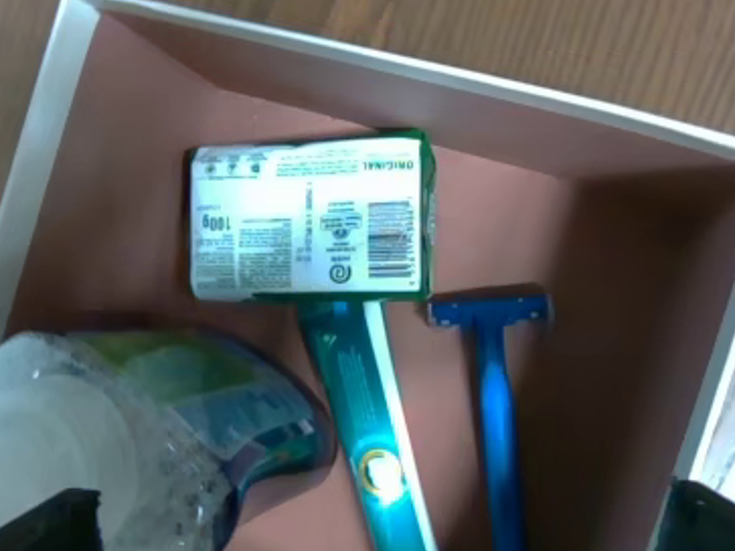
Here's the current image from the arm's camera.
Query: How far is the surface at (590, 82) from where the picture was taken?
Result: 23.4cm
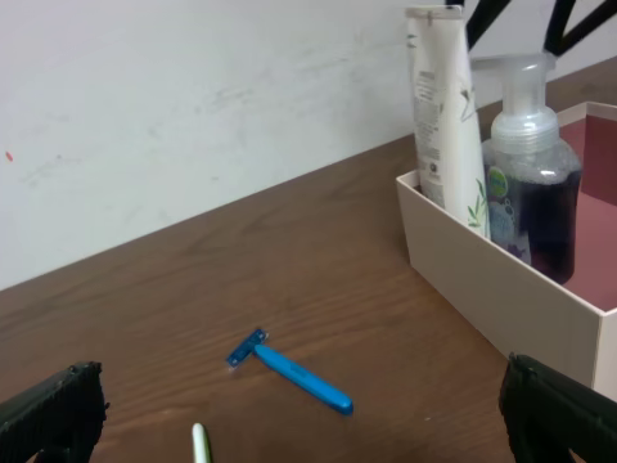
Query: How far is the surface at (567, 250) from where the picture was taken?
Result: 31.8cm
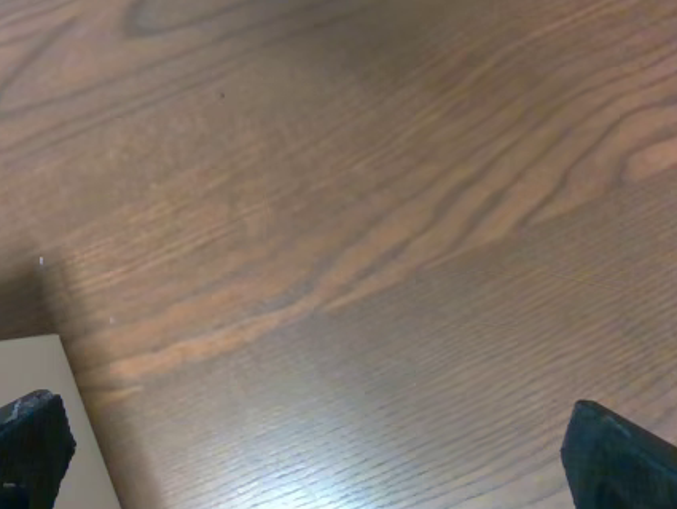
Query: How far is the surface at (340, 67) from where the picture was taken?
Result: 37.5cm
